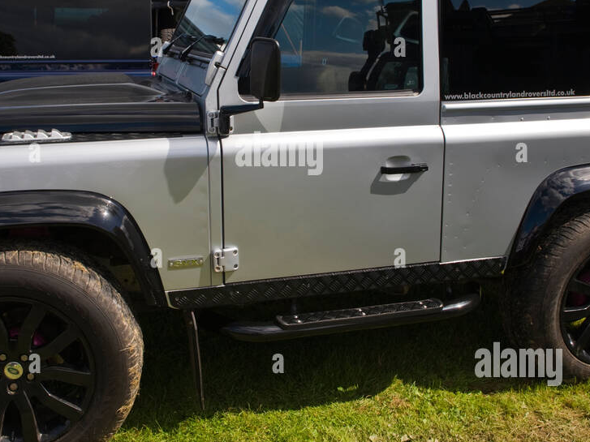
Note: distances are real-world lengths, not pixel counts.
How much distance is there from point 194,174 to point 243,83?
0.46 metres

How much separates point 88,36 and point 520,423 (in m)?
5.48

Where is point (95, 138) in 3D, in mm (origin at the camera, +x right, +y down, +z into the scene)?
(-863, -358, 2872)

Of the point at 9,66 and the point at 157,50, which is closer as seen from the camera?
the point at 157,50

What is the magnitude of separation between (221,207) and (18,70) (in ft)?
15.3

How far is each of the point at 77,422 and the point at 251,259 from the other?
103cm

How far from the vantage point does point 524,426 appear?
3432 mm

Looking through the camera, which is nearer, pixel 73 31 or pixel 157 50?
pixel 157 50

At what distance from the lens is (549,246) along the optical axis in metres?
3.48

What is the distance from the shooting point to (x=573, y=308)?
3.59 meters

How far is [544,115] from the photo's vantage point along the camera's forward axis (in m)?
3.37

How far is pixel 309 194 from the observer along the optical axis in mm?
3049

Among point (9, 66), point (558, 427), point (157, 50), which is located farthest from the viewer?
point (9, 66)

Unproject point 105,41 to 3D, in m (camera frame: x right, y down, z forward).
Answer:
(-1.95, -1.85, 6.81)

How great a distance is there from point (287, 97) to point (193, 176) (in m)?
0.56

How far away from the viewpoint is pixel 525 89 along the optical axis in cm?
331

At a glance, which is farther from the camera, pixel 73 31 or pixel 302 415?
pixel 73 31

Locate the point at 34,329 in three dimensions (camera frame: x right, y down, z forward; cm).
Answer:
(-110, 46, 284)

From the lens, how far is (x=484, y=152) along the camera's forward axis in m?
3.24

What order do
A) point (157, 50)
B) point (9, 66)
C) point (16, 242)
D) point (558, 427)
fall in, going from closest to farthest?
point (16, 242)
point (558, 427)
point (157, 50)
point (9, 66)

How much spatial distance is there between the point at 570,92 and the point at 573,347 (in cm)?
136

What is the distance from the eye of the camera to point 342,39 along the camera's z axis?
120 inches

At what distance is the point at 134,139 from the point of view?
2876 mm
